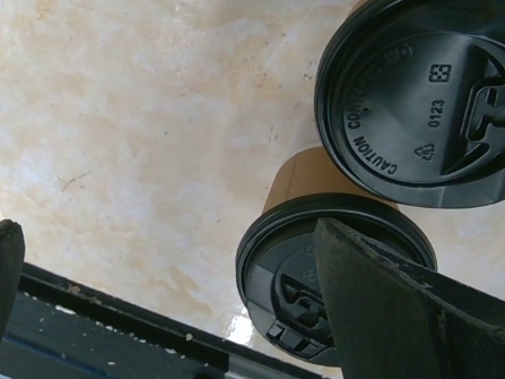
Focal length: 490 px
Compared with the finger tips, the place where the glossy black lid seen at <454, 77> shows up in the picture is higher.
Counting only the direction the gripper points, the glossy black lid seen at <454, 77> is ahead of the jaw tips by 45 millimetres.
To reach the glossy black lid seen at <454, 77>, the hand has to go right.
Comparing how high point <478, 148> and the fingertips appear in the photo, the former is higher.
